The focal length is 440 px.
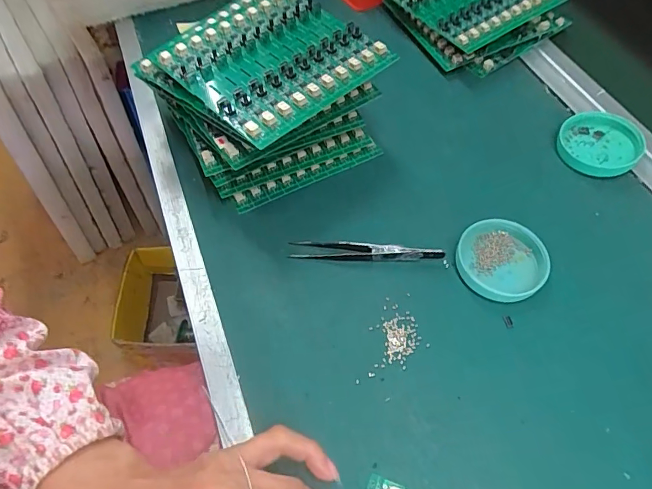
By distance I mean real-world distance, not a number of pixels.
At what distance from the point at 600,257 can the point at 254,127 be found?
0.279 meters

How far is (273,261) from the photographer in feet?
1.115

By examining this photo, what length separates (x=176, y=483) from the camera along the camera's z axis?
223 millimetres

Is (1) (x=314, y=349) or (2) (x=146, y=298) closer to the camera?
(1) (x=314, y=349)

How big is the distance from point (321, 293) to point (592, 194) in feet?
0.808

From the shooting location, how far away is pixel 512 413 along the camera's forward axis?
0.282 m

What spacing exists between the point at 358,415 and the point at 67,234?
1.071 meters

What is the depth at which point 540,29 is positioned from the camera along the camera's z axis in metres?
0.473

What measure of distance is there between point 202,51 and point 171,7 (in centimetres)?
22.4

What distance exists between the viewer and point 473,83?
458 millimetres

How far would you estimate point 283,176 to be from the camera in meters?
0.377

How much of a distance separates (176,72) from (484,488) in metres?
0.350

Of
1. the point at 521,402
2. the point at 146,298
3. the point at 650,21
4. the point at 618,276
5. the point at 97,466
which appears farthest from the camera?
the point at 146,298

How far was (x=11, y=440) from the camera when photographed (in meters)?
0.244

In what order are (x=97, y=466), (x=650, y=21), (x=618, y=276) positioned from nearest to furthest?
(x=97, y=466) → (x=618, y=276) → (x=650, y=21)

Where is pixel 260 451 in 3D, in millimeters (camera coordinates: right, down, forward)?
(-36, 115, 244)

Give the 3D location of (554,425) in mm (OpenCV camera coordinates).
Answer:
(144, 115, 278)

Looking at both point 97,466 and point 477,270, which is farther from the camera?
point 477,270

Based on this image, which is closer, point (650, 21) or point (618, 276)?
point (618, 276)

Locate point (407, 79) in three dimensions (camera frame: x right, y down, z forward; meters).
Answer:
(0.077, -0.157, 0.420)

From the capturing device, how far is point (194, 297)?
32.2 centimetres

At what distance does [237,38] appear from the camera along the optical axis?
35.3 centimetres

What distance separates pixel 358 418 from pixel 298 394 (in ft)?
0.135
